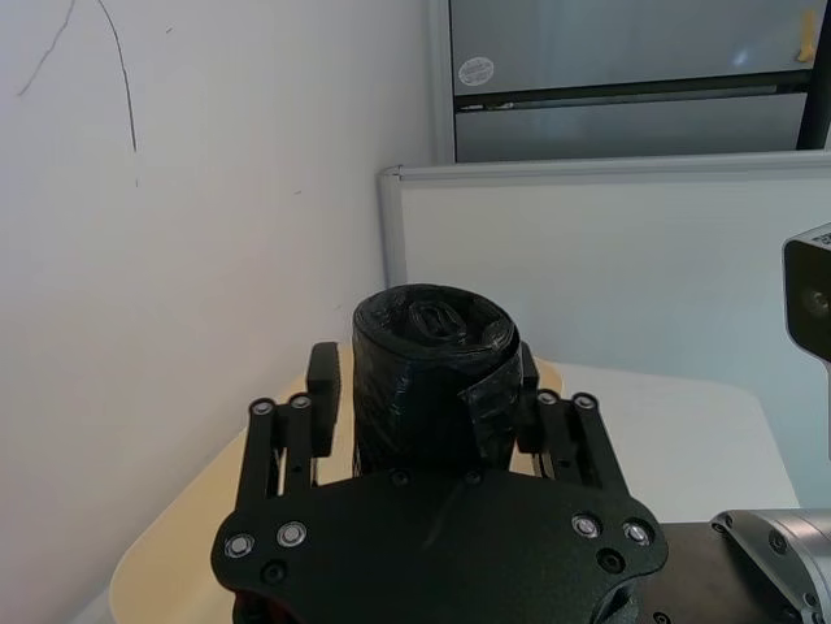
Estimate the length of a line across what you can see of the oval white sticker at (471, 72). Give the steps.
Physical size ~ 7.2 cm
Endpoints: (458, 72), (494, 72)
Size in pixels = 494 - 458 = 36 px
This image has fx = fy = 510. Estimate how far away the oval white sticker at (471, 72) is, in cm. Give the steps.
Distance from the camera = focal length * physical size / size in pixels = 510 * 7.2 / 36 = 102.0 cm
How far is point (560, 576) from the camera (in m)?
0.10
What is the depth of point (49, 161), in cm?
33.1
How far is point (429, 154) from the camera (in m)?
1.08
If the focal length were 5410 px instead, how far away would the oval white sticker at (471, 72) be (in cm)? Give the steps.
Distance from the camera = focal length * physical size / size in pixels = 5410 * 7.2 / 36 = 1082.0 cm
